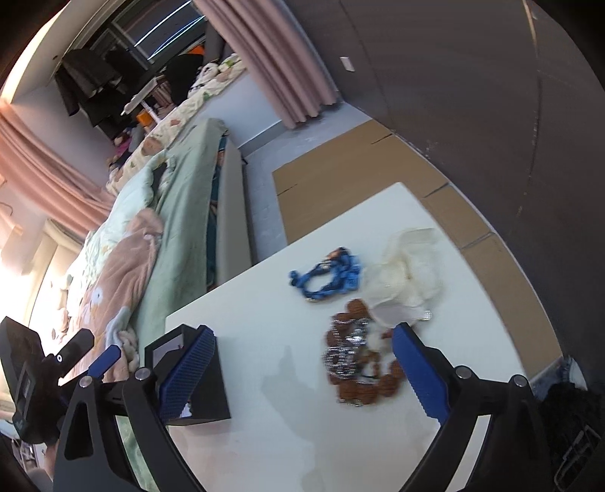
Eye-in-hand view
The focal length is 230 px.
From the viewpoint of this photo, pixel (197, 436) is 22 centimeters away.
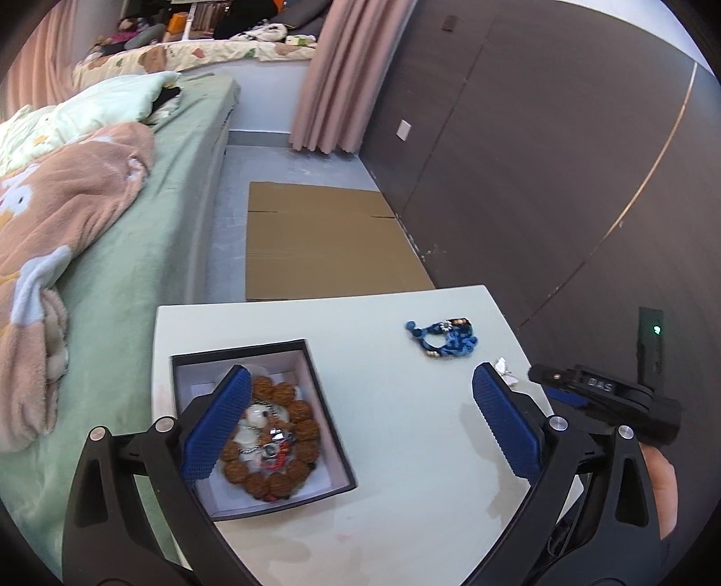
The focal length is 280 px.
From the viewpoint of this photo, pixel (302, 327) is 28 centimeters away.
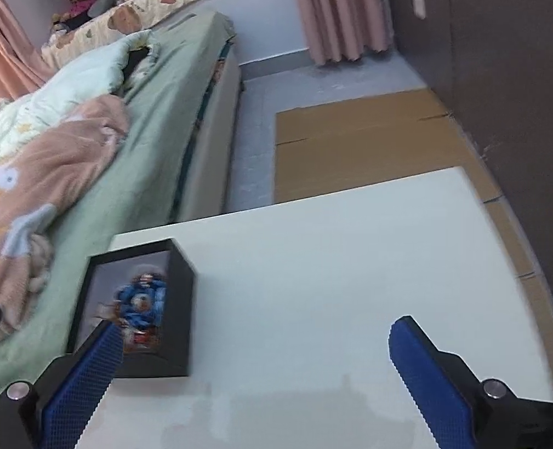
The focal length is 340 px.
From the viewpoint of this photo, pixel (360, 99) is 132 centimeters away.
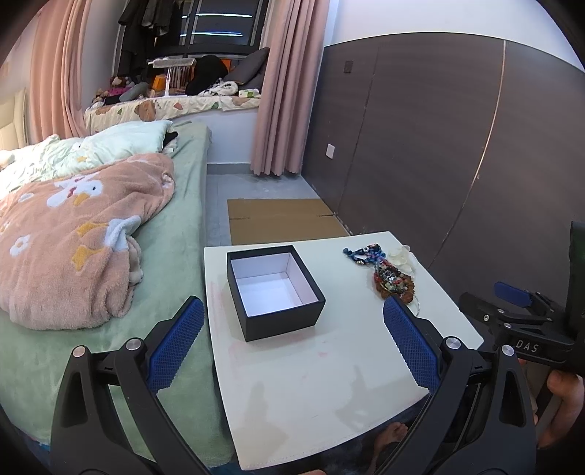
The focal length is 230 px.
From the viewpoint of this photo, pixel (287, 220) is 135 centimeters away.
